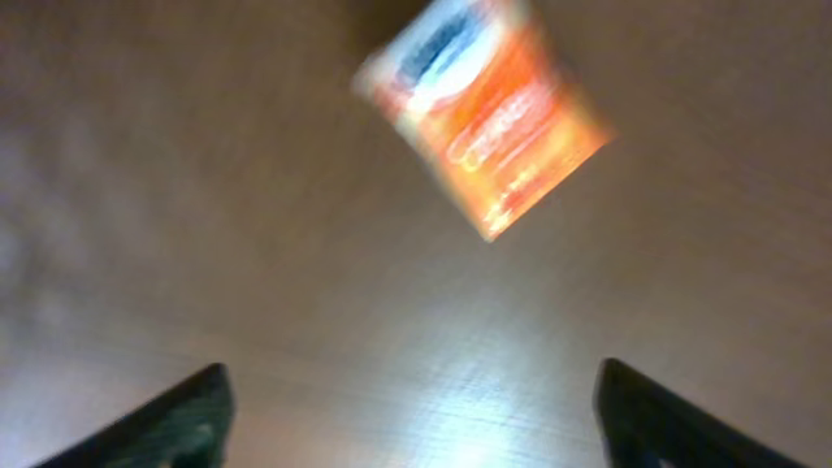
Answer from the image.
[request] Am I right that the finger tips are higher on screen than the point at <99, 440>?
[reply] yes
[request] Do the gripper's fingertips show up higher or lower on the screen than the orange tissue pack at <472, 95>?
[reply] lower
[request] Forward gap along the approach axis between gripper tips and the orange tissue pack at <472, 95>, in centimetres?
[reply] 6.6
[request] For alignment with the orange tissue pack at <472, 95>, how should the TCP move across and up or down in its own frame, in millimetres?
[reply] right: 18, up: 53
